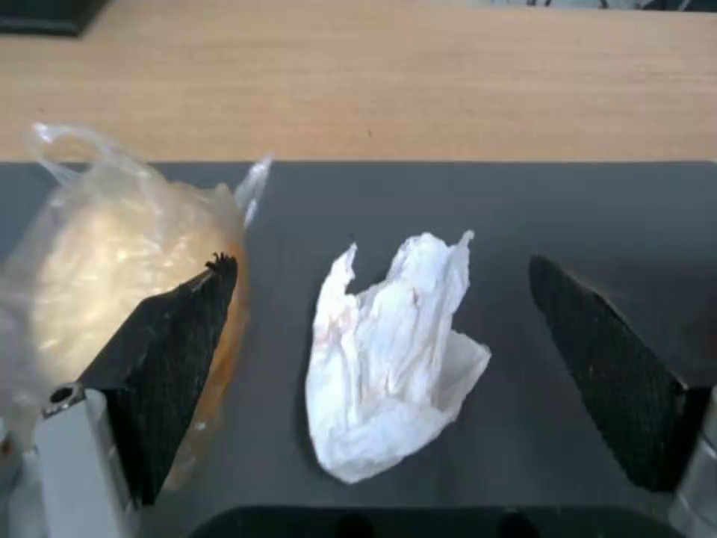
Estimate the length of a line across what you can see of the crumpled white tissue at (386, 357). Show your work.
Real span ≈ 7.9 cm
Endpoints: (308, 369), (482, 344)
Span in pixels = √((482 − 308)² + (369 − 344)²) = 176 px
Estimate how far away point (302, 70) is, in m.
0.334
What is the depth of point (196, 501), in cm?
13.6
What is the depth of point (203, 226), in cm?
14.7
